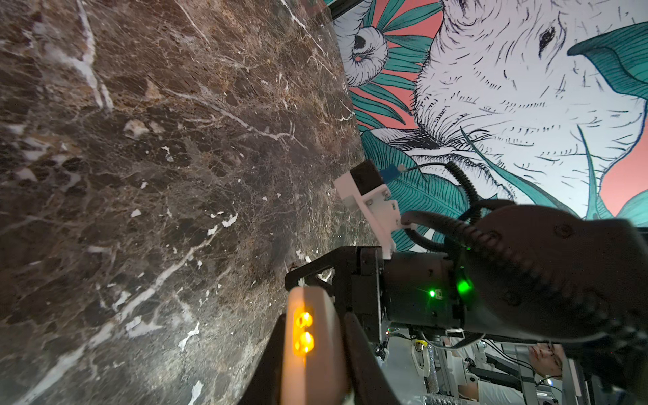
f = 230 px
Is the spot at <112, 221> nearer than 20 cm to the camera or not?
yes

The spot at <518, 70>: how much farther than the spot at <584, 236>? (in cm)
approximately 47.0 cm

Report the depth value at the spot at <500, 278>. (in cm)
approximately 11.0 cm

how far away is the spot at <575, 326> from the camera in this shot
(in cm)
approximately 9.5 cm

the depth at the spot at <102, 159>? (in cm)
approximately 14.8 cm

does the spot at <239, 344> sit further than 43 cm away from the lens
no

